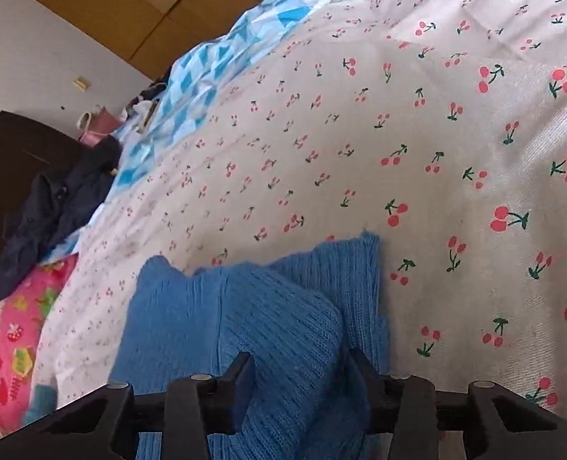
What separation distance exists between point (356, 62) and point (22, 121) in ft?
5.276

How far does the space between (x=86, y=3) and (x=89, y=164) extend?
5.196ft

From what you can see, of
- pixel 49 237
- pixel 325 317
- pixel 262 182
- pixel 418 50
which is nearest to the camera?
pixel 325 317

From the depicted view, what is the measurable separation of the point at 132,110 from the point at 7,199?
0.804m

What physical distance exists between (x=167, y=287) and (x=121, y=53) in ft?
7.942

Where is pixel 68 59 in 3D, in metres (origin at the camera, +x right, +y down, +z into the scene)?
(-1.218, -0.993, 1.789)

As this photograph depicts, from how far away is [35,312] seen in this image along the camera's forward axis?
71.4cm

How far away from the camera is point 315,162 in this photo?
271mm

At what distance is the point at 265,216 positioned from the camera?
28.7cm

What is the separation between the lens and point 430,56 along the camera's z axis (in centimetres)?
20.0

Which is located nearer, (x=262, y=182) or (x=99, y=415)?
(x=99, y=415)

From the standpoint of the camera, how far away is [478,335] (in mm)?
130

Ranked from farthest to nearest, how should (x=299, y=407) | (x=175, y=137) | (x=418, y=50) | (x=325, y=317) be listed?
(x=175, y=137)
(x=418, y=50)
(x=325, y=317)
(x=299, y=407)

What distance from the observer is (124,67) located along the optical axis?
2143 mm

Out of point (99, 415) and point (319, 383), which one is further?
point (319, 383)

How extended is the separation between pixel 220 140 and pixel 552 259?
0.373 metres

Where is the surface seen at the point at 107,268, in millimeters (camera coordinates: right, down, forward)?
(-261, 52, 526)

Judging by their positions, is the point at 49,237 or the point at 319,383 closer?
the point at 319,383

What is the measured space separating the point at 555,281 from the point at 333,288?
90 millimetres

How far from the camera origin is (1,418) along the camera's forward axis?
556mm

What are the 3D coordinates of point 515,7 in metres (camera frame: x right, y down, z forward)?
(0.155, -0.158, 0.196)

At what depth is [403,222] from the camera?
189mm

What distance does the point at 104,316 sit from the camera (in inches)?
18.48
